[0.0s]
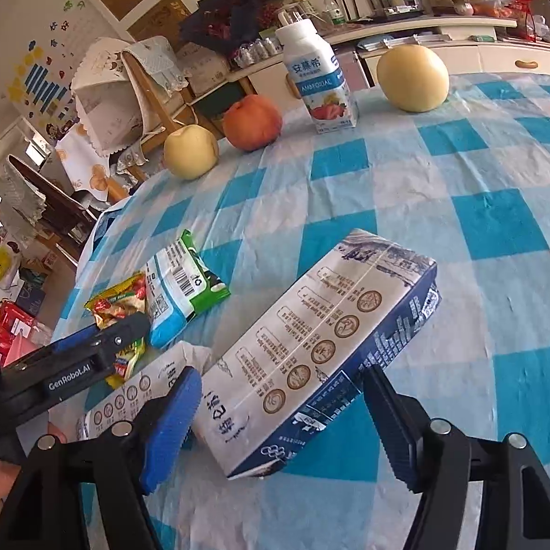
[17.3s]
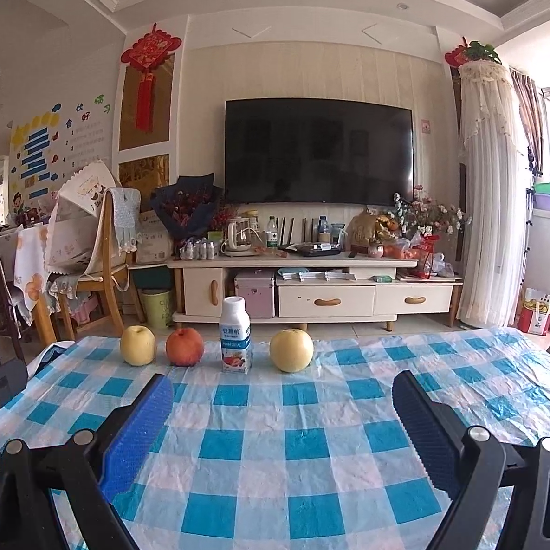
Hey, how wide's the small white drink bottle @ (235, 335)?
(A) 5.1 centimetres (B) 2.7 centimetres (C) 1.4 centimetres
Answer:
(A) 5.1 centimetres
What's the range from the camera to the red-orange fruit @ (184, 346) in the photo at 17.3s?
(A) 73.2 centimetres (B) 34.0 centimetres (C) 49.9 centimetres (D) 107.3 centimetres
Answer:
(C) 49.9 centimetres
